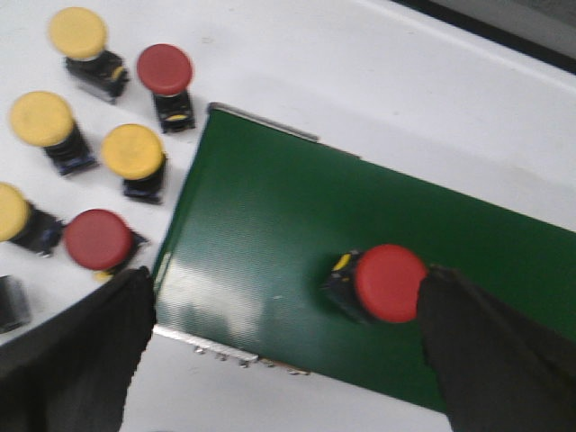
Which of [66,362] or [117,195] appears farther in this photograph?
[117,195]

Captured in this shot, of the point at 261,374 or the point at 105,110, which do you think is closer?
the point at 261,374

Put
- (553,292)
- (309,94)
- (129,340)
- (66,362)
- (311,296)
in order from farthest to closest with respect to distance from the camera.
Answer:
(309,94) > (553,292) > (311,296) > (129,340) > (66,362)

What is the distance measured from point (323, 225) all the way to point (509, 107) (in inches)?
9.89

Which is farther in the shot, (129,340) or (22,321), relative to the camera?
(22,321)

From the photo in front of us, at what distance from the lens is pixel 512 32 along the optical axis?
17.27 inches

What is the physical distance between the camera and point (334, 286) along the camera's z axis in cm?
25.3

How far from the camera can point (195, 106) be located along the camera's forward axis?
1.230ft

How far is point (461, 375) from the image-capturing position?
0.09 m

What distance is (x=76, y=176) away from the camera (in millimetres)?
345

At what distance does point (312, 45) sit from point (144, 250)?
0.769 feet

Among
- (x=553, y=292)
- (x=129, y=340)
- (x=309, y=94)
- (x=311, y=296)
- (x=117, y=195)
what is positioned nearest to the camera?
(x=129, y=340)

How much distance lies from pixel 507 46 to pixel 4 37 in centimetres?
46.0

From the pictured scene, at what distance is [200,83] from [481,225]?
9.91 inches

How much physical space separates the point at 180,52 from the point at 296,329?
0.20 m

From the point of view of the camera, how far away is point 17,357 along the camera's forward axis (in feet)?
0.22

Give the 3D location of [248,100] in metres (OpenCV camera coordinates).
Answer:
(-0.035, -0.083, 0.383)

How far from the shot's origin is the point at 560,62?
1.474 ft

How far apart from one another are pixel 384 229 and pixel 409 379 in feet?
0.31

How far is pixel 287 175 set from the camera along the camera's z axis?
301mm

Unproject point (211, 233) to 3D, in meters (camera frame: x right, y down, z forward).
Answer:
(-0.050, 0.024, 0.283)

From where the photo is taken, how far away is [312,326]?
0.914 ft

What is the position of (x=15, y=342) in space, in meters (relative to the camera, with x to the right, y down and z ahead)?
(-0.045, 0.024, 0.073)
